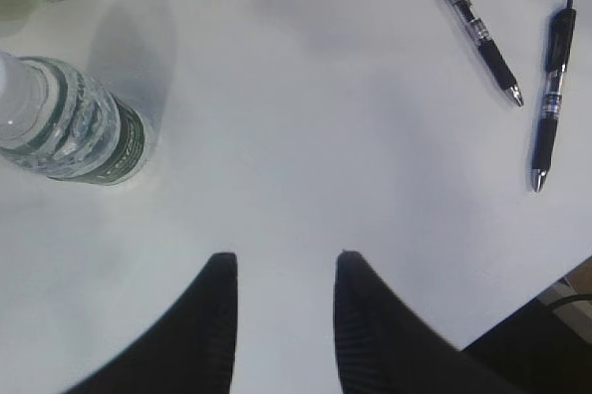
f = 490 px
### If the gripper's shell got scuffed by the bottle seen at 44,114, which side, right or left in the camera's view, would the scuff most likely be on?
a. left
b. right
a. left

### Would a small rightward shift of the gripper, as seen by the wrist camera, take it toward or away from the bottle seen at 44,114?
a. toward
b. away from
b. away from

